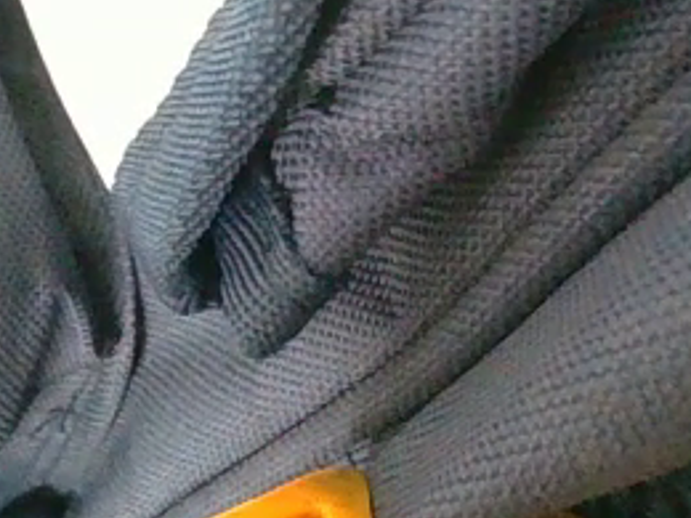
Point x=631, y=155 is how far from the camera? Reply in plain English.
2.6 inches from the camera.
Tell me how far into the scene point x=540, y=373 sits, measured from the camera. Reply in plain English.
About 2.7 inches.
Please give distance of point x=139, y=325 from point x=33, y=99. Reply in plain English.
approx 1.1 inches
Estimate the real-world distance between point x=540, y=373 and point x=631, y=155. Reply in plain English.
Estimated: 0.6 inches.
